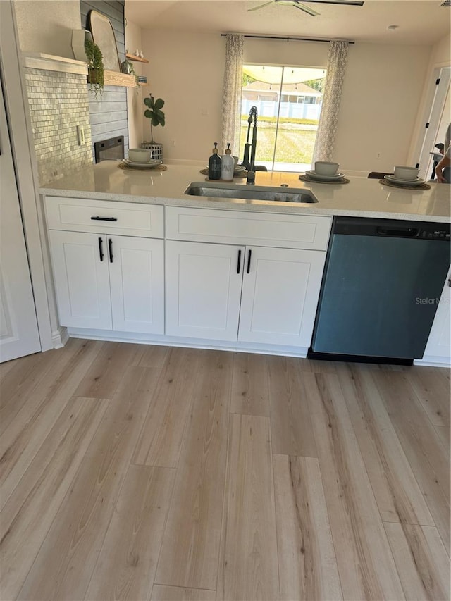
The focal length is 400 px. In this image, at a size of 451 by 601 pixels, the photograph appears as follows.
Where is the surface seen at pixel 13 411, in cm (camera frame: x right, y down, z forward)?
(-98, 51, 183)

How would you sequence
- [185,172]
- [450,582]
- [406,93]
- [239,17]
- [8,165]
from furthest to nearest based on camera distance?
1. [406,93]
2. [239,17]
3. [185,172]
4. [8,165]
5. [450,582]

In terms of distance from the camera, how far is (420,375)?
2.30m

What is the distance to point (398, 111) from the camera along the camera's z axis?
24.2 ft

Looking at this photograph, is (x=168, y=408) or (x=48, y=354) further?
(x=48, y=354)

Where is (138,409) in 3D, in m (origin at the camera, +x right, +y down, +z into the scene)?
(-0.42, 0.52, 1.89)

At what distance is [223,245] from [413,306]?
1.07 metres

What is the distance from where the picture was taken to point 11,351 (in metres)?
2.16

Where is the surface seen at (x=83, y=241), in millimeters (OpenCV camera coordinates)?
(-759, -316, 2113)

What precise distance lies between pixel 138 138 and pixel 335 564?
769 cm

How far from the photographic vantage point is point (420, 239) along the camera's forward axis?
6.51 feet

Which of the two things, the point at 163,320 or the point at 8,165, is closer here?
the point at 8,165

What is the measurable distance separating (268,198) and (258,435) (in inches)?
55.7

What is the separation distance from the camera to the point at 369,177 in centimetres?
347

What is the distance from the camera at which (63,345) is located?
2.34 meters

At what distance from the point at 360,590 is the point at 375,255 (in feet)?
4.68

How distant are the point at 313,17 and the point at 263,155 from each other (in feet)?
8.79

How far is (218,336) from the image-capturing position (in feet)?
7.56

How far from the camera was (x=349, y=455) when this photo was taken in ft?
5.63

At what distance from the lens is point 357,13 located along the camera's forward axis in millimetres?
5625

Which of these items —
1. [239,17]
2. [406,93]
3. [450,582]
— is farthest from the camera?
[406,93]

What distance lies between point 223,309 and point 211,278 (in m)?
0.20

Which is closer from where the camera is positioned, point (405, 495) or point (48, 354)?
point (405, 495)
